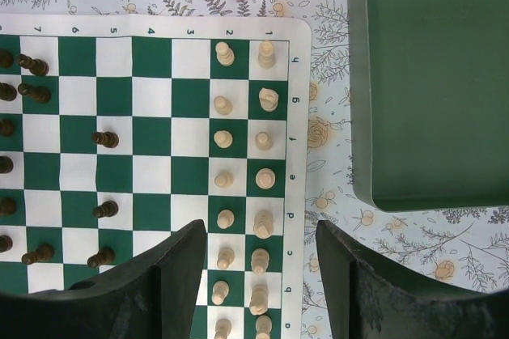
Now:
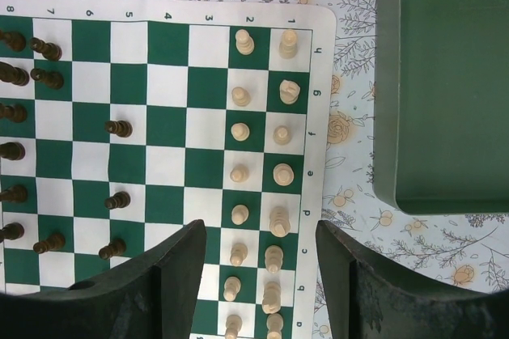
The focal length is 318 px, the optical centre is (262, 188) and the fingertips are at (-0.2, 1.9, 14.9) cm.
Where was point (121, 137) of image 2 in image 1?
[108, 147]
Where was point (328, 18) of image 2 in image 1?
[303, 29]
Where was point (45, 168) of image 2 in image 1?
[33, 180]
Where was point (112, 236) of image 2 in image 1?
[100, 245]
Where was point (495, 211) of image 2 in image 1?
[471, 207]
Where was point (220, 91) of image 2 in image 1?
[203, 101]
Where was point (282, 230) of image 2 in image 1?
[265, 232]
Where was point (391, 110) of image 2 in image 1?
[365, 113]
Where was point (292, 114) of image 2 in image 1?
[273, 121]
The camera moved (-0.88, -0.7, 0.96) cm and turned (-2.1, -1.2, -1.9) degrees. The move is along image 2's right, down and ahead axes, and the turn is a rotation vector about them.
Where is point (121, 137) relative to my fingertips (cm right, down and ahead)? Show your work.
Same point in image 1: (108, 147)
Lens distortion: small
With the camera's turn undone = (108, 147) rotated by (2.1, 1.2, 1.9) degrees = (117, 131)
Shift in y = 131 - 137 = -6 px, too small to triangulate
Depth: about 29.9 cm
Right of the camera = (x - centre x) * depth / focal length = (121 - 262) * 29.9 / 318 = -13.3 cm
Down from the camera = (y - centre y) * depth / focal length = (137 - 188) * 29.9 / 318 = -4.8 cm
Offset = (right, down, depth) - fingertips = (-13.3, -4.8, 29.9) - (-0.2, 1.9, 14.9) = (-13.1, -6.7, 15.0) cm
Between the fingers? no
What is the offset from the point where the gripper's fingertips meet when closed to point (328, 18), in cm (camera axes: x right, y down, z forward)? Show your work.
Same point in image 1: (303, 29)
Lens distortion: small
With the camera's turn undone = (303, 29) rotated by (2.1, 1.2, 1.9) degrees = (316, 15)
Shift in x = 316 - 328 = -12 px
Pixels from centre = 316 - 262 = 54 px
Depth = (focal length * move right - pixels from centre * move ahead) / shift = (318 * (-0.88) - 54 * 0.96) / (-12) = (-279.84 - 51.84) / (-12) = -331.68 / (-12) = 27.6 cm
Right of the camera: about 5.8 cm
Down from the camera: about -14.9 cm
Offset = (right, down, depth) - fingertips = (5.8, -14.9, 27.6) - (-0.2, 1.9, 14.9) = (6.0, -16.8, 12.7) cm
Between the fingers? no
